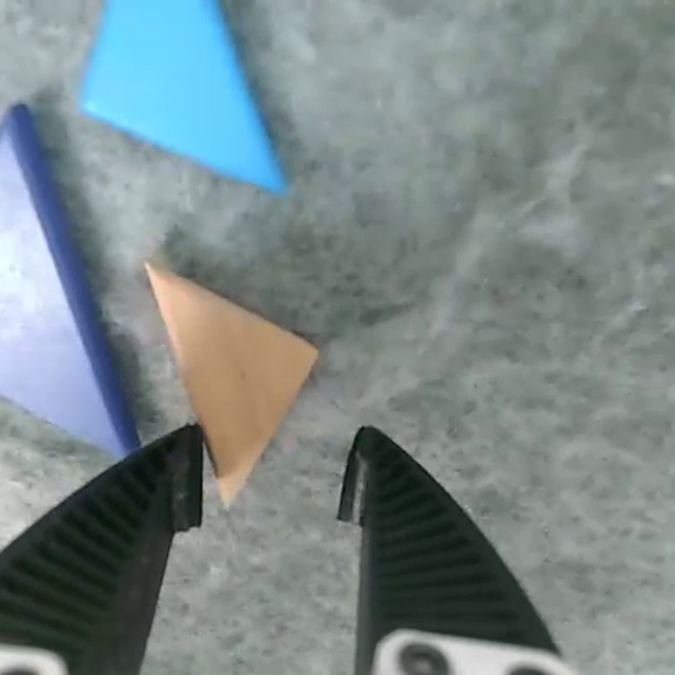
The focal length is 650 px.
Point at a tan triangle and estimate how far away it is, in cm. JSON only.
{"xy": [234, 366], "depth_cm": 11.9}
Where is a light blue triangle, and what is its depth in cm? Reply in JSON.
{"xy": [175, 84], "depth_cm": 9.8}
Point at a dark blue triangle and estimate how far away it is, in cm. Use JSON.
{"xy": [22, 302], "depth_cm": 11.5}
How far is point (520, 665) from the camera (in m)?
0.074
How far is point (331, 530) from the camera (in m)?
0.144
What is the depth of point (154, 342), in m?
0.125
